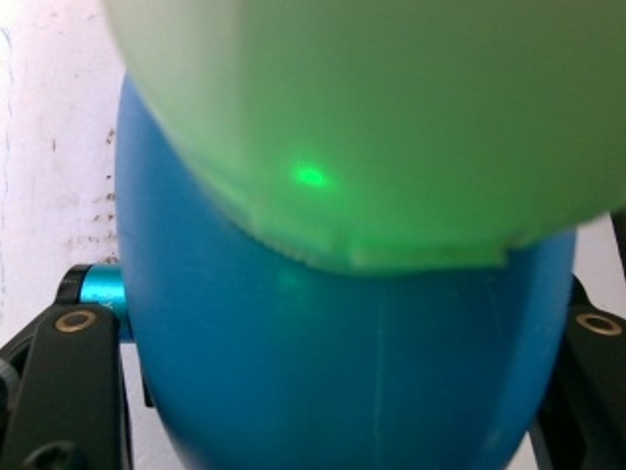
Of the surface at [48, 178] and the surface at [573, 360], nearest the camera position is the surface at [573, 360].
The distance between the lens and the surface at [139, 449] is 0.185 m.
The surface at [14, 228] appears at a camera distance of 0.203 m.
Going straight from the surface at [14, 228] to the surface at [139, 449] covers 0.125 m.
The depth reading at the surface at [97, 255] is 0.202 m.
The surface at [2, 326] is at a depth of 0.193 m.
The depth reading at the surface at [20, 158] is 0.210 m.
